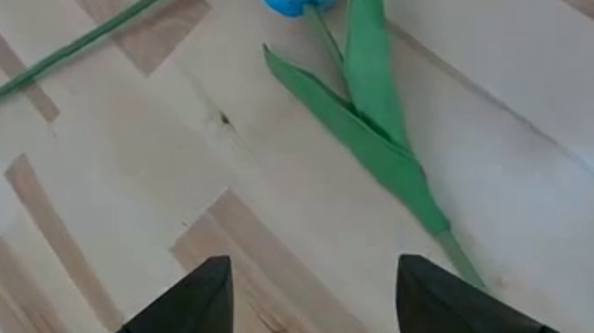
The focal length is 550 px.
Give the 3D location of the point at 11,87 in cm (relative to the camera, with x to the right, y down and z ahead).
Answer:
(-15.5, -4.3, 29.2)

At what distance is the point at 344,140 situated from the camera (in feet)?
0.725

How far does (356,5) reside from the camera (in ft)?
0.699

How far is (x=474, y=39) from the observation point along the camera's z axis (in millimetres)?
219

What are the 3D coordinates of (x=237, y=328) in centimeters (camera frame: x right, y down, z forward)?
(-2.4, 6.4, 21.5)

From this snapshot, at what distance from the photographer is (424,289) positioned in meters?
0.091

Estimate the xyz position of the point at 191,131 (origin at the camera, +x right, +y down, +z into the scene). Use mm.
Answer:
(-48, -16, 248)

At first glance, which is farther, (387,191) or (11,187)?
(11,187)

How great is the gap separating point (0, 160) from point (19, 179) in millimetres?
19

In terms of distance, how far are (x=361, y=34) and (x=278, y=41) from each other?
49 millimetres

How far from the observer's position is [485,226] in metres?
0.198

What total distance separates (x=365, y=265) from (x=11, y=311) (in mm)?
170

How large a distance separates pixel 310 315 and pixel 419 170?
0.067 metres

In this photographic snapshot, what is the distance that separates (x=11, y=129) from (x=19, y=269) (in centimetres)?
7.7

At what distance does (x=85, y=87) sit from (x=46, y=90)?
1.01 inches

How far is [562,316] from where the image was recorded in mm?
182

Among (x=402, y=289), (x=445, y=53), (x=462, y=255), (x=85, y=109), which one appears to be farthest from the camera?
(x=85, y=109)

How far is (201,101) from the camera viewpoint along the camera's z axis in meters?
0.251

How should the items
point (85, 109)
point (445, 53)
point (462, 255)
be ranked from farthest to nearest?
point (85, 109)
point (445, 53)
point (462, 255)

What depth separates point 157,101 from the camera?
259 millimetres

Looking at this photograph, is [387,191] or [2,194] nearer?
[387,191]

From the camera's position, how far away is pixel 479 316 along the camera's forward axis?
0.257ft

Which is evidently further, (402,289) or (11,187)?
(11,187)
